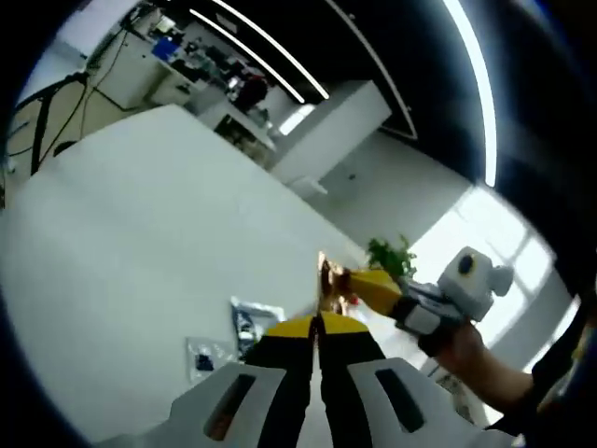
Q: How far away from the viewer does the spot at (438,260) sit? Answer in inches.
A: 80.9 inches
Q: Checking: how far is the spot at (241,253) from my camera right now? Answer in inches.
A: 16.0 inches
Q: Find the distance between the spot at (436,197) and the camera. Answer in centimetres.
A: 239.5 centimetres
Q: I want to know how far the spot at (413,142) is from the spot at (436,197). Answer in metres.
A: 1.262 metres
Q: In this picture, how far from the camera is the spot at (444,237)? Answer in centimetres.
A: 211.6 centimetres
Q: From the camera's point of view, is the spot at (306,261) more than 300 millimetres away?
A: yes
